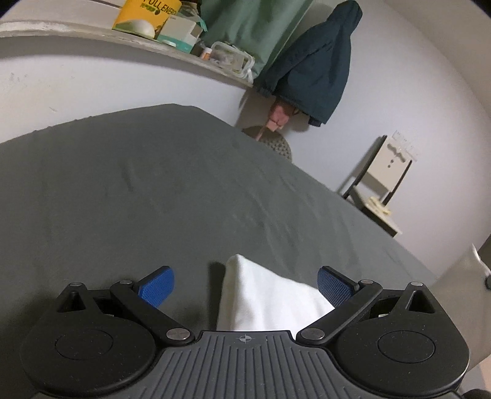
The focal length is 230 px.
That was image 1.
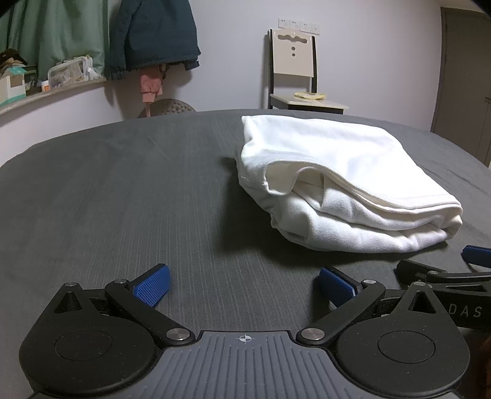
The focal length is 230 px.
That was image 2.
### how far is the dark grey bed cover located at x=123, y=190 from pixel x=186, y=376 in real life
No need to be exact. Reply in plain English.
The actual distance between pixel x=186, y=376 and the dark grey bed cover located at x=123, y=190 is close to 218 mm.

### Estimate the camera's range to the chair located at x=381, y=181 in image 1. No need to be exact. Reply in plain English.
The range from the camera to the chair located at x=381, y=181 in image 1 is 1628 mm.

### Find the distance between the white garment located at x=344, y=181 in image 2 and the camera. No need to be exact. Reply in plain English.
The white garment located at x=344, y=181 in image 2 appears at a camera distance of 112 mm.

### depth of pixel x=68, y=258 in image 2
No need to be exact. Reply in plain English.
Measured from the camera, pixel x=68, y=258 in image 2 is 138 mm away.

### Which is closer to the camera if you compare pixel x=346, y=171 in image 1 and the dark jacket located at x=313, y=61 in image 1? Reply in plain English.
Comparing pixel x=346, y=171 in image 1 with the dark jacket located at x=313, y=61 in image 1, the nearer to the camera is the dark jacket located at x=313, y=61 in image 1.

